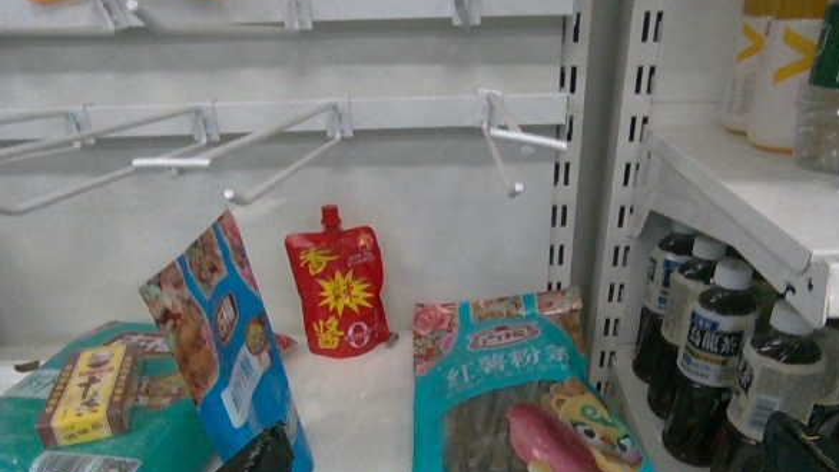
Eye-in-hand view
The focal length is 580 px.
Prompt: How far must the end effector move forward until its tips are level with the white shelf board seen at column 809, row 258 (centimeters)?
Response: The white shelf board seen at column 809, row 258 is 20.3 cm ahead.

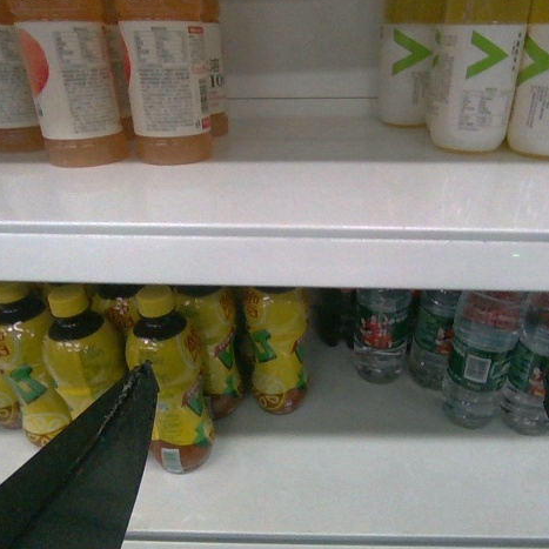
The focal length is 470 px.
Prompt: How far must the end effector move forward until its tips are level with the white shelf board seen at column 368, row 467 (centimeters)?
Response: The white shelf board seen at column 368, row 467 is 24.8 cm ahead.

